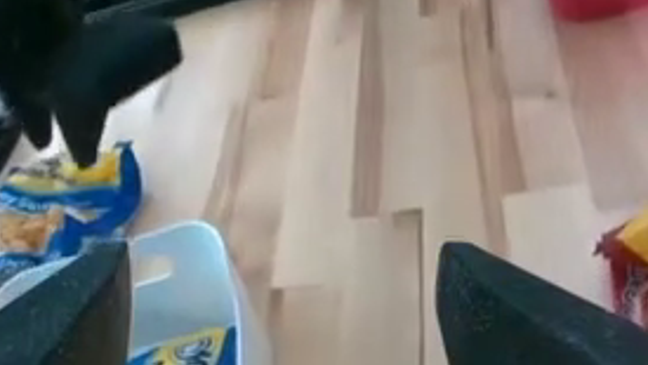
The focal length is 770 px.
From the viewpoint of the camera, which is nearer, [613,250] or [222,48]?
[613,250]

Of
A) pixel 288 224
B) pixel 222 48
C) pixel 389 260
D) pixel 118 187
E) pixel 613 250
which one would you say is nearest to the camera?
pixel 613 250

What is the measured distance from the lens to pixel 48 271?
41.3 cm

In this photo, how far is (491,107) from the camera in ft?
1.58

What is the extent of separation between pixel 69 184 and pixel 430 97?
25.5 cm

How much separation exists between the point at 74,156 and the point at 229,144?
140mm

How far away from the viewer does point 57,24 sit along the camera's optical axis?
367 millimetres

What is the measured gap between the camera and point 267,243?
466mm

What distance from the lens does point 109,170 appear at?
520 mm

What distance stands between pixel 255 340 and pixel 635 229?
0.598 ft

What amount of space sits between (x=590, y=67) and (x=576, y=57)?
13 mm

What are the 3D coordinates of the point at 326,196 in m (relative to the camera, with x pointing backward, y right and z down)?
(-0.477, 0.000, 0.008)

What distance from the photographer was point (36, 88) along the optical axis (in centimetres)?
36.8

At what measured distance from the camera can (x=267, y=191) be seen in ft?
1.63

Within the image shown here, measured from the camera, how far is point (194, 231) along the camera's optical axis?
0.39m

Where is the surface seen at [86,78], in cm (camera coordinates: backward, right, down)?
(-34.9, -11.3, -4.9)

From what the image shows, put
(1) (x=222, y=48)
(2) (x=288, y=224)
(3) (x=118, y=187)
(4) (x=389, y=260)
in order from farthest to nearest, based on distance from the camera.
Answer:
(1) (x=222, y=48), (3) (x=118, y=187), (2) (x=288, y=224), (4) (x=389, y=260)

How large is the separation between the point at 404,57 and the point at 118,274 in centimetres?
46.7

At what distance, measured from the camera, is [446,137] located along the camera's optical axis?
478 mm

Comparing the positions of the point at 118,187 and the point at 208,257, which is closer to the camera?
the point at 208,257

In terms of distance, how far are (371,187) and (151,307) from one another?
0.490 feet

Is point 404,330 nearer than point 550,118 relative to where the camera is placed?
Yes

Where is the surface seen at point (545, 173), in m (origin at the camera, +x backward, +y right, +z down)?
(-0.435, 0.118, -0.006)
